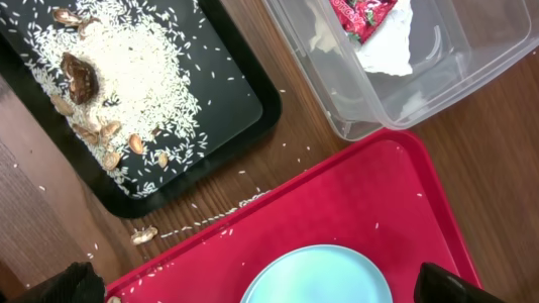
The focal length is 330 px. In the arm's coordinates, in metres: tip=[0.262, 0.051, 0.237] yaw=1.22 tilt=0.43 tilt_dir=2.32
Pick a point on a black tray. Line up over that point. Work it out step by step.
Black tray: at (127, 207)
Where the gripper would land: (209, 178)
Gap right in the image: about -0.080 m
Gap up in the image: about -0.028 m
Image right, in the arm's axes = (cos(yaw), sin(yaw)) = (cos(1.22), sin(1.22)) = (0.344, 0.939)
Image up, in the arm's axes = (-sin(yaw), cos(yaw)) = (-0.939, 0.344)
Move = gap right * image right + gap up * image up = -0.080 * (0.344, 0.939) + (-0.028) * (-0.939, 0.344) = (-0.001, -0.085) m
New position = tip + move = (0.262, 0.051) + (-0.001, -0.085) = (0.261, -0.034) m
Distance to move = sqrt((-0.001)^2 + (-0.085)^2) = 0.085 m
Lined up to begin with (within 0.02 m)? 0.085 >= 0.02, so no
